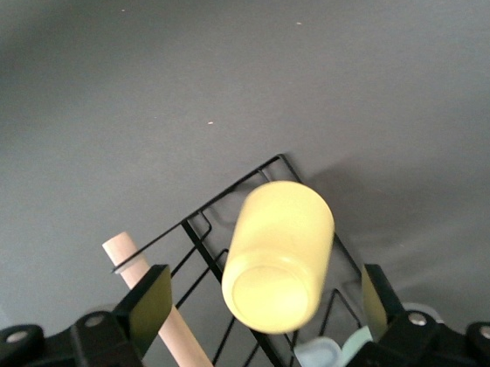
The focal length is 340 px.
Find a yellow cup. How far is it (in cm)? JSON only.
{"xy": [274, 274], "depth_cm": 18.9}
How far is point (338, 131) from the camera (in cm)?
32.3
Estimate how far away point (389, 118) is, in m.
0.313
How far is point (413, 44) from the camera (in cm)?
30.1
